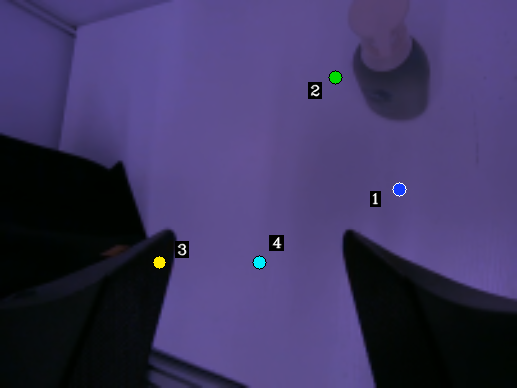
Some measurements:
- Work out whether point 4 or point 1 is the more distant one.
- Point 4
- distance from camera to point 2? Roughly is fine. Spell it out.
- Forty-eight centimetres
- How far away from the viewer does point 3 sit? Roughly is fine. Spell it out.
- Thirteen centimetres
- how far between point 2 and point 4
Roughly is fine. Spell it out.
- Thirty-one centimetres
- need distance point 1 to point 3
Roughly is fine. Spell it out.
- Thirty-eight centimetres
